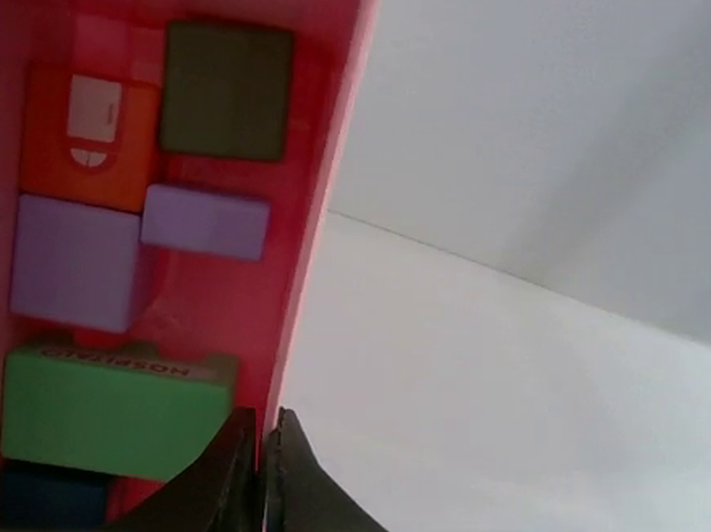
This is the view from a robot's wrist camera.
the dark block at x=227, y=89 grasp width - 2.8 cm
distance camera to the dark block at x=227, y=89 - 14.3 cm
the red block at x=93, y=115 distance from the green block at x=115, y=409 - 7.1 cm
